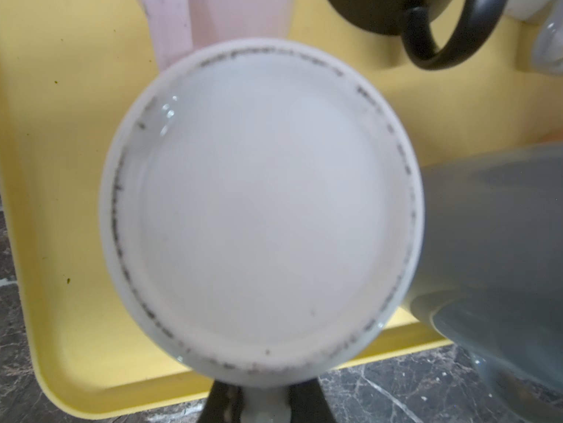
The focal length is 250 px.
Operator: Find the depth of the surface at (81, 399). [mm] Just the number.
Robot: 131
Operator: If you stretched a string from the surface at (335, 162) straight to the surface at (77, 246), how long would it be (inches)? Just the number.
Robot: 6.1
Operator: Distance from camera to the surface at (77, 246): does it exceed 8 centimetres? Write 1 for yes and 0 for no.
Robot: 1
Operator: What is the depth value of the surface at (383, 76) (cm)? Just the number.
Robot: 15.1
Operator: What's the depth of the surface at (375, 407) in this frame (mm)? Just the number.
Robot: 156
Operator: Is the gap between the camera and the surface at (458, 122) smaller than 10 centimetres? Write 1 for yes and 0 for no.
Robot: 0
